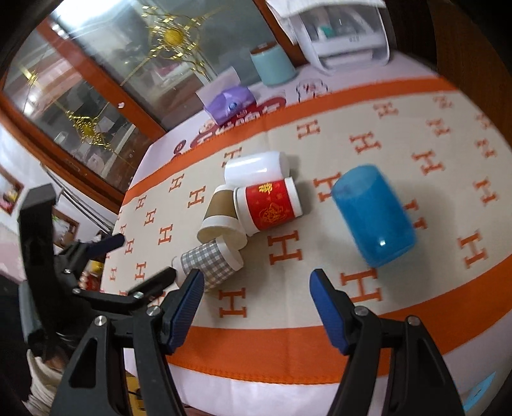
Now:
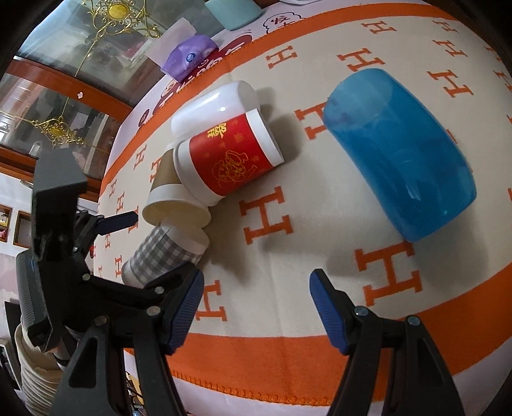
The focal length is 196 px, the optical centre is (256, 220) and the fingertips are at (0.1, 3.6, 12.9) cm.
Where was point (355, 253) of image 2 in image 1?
[340, 275]
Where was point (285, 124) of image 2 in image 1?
[305, 187]
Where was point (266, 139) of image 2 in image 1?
[295, 199]
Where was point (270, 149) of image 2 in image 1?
[296, 206]
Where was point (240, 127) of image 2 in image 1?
[281, 189]
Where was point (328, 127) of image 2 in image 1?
[332, 195]
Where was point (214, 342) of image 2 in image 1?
[230, 334]
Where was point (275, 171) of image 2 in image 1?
[295, 219]
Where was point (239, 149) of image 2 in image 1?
[279, 203]
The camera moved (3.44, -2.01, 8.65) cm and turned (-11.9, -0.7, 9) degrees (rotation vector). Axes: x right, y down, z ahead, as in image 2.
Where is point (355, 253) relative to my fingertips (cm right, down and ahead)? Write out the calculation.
In image 1: (340, 275)
Lens distortion: large, but it has little effect on this depth
Corrected for the turn = (340, 275) rotated by (11.9, 0.7, -9) degrees = (345, 220)
Disparity in y = 220 - 253 = -33 px
Pixels from centre = 220 - 220 = 0 px
Depth = (focal length * move down - pixels from centre * move ahead) / disparity = (196 * (-2.01) - 0 * 8.65) / (-33) = (-393.96 - 0) / (-33) = -393.96 / (-33) = 11.9 cm
Right of the camera: about 6.7 cm
Down from the camera: about 2.2 cm
From the fingertips = (right, down, depth) - fingertips = (6.7, 2.2, 11.9) - (0.1, 3.6, 12.9) = (6.6, -1.4, -1.0) cm
Between the fingers? no
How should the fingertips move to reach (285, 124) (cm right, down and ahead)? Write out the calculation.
In image 1: (305, 187)
Lens distortion: small
Corrected for the turn = (305, 187) rotated by (11.9, 0.7, -9) degrees = (301, 135)
Disparity in x = 301 - 285 = 16 px
Pixels from centre = 301 - 256 = 45 px
Depth = (focal length * move right - pixels from centre * move ahead) / disparity = (196 * 3.44 - 45 * 8.65) / 16 = (674.24 - 389.25) / 16 = 284.99 / 16 = 17.8 cm
Right of the camera: about 2.9 cm
Down from the camera: about -9.6 cm
From the fingertips = (right, down, depth) - fingertips = (2.9, -9.6, 17.8) - (0.1, 3.6, 12.9) = (2.8, -13.2, 4.9) cm
Between the fingers? no
